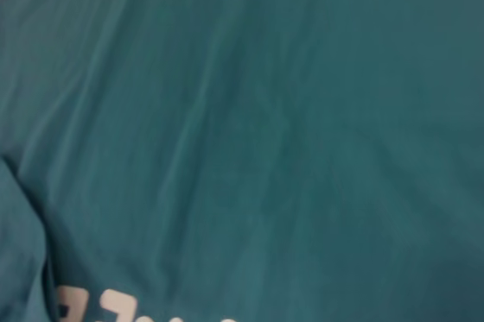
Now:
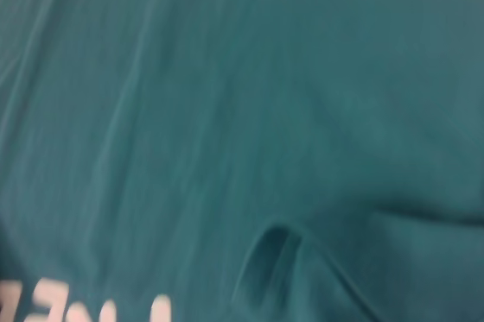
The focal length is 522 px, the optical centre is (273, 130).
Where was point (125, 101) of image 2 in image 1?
[194, 126]
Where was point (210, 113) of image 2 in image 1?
[279, 148]
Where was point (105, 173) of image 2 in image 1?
[174, 193]
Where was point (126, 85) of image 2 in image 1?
[195, 110]
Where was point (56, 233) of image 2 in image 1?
[124, 246]
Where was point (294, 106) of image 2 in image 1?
[363, 152]
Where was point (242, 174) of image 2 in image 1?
[310, 212]
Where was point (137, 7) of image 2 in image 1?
[208, 34]
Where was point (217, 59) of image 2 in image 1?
[287, 97]
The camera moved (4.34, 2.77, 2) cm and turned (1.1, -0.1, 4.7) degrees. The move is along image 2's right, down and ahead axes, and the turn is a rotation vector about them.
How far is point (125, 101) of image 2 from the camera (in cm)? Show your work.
Same point in image 1: (194, 126)
Lens distortion: small
Corrected for the turn = (194, 126) rotated by (-1.1, 0.1, -4.7) degrees = (195, 142)
Disparity in x = 195 - 125 = 70 px
Pixels from centre = 195 - 273 = -78 px
Depth = (focal length * move right - pixels from centre * move ahead) / disparity = (522 * 4.34 - (-78) * 2) / 70 = (2265.48 - (-156)) / 70 = 2421.48 / 70 = 34.6 cm
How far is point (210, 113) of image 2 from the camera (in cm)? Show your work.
Same point in image 1: (279, 148)
Lens distortion: small
Corrected for the turn = (279, 148) rotated by (-1.1, 0.1, -4.7) degrees = (282, 157)
Disparity in x = 282 - 210 = 72 px
Pixels from centre = 282 - 273 = 9 px
Depth = (focal length * move right - pixels from centre * move ahead) / disparity = (522 * 4.34 - 9 * 2) / 72 = (2265.48 - 18) / 72 = 2247.48 / 72 = 31.2 cm
